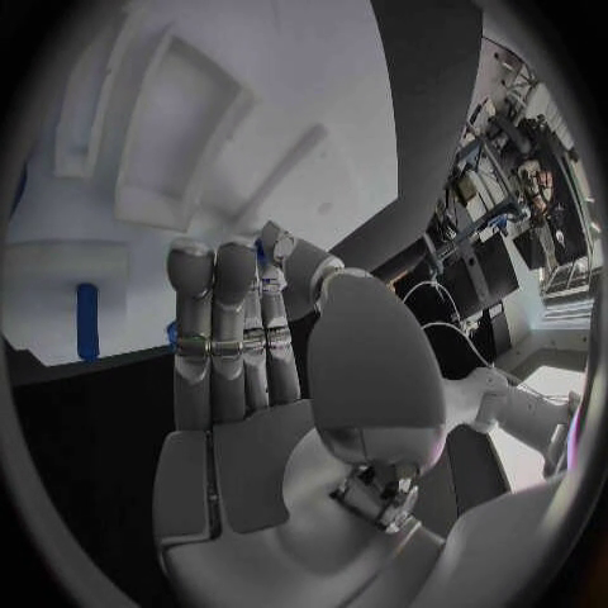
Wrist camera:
In camera coordinates, the point at (390, 183) has a depth of 16 centimetres.
Going straight from the point at (221, 234) to the point at (250, 172) covers 5 centimetres.
The point at (408, 153) has a depth from the camera of 13 centimetres.
The distance between the lens and the point at (221, 234) is 12 centimetres.
With the point at (327, 157) set to zero depth, the point at (348, 259) sits at 24 centimetres.
The distance from the camera to the point at (250, 172) is 9 centimetres.
